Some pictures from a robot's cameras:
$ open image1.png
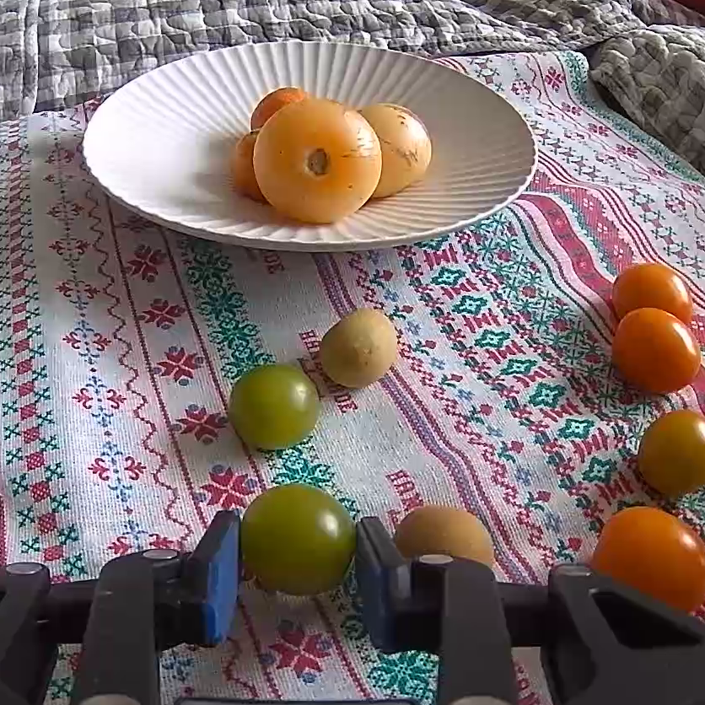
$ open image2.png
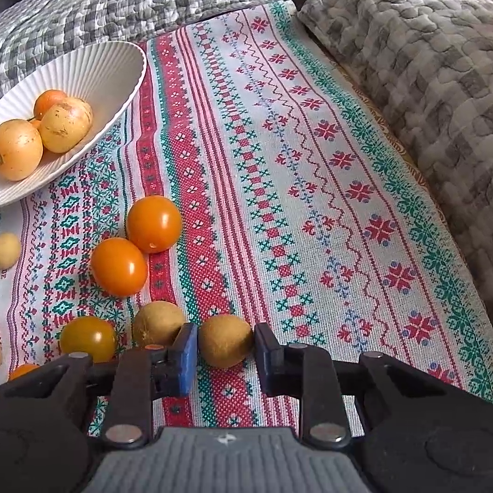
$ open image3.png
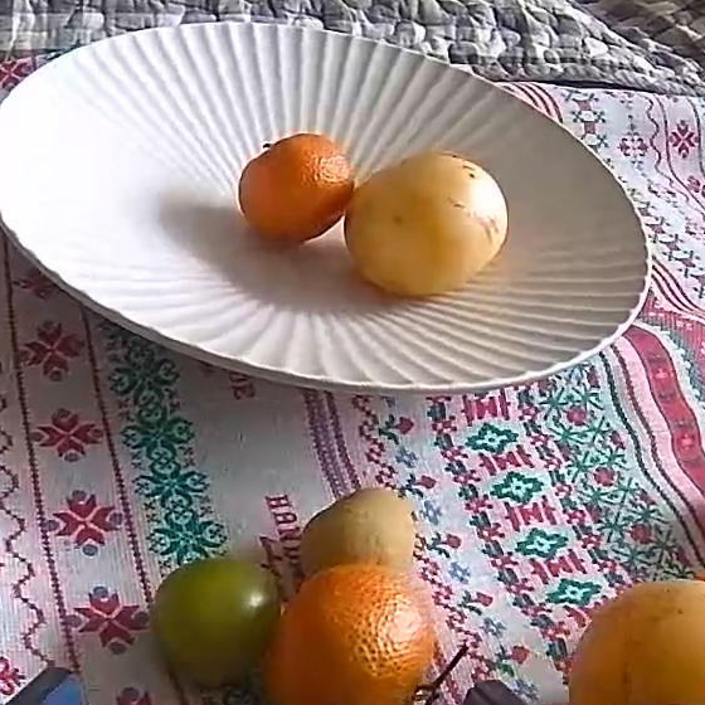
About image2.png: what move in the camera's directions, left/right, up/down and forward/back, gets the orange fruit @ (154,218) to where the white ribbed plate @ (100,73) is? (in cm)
left by 8.3 / up by 15.7 / forward by 10.2
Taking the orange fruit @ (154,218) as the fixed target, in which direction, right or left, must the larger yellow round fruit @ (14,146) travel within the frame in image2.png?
right
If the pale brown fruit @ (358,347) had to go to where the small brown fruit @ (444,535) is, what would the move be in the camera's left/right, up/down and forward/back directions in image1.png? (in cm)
right by 1.8 / down by 5.2 / back by 4.8
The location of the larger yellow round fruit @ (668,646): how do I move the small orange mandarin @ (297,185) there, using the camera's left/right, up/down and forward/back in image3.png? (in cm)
right by 6.6 / down by 12.2 / back by 11.9
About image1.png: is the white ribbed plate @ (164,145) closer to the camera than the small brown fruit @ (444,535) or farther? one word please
farther
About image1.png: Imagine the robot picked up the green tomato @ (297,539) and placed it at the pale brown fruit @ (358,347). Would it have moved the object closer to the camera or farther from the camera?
farther
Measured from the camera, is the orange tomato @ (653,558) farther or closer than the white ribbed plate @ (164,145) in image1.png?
closer
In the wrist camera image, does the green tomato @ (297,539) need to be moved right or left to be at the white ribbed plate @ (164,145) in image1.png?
left
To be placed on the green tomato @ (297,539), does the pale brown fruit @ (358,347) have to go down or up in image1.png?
down
